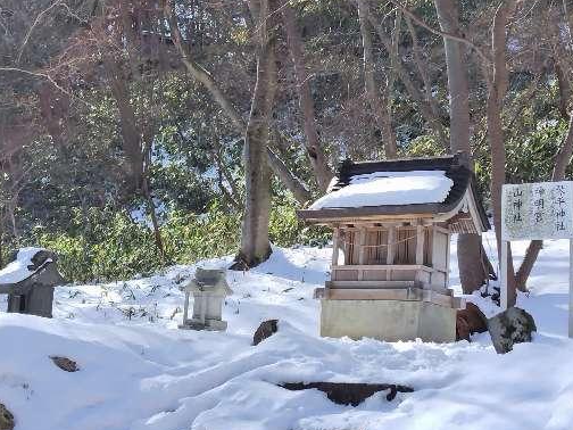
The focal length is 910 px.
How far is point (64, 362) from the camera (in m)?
9.383
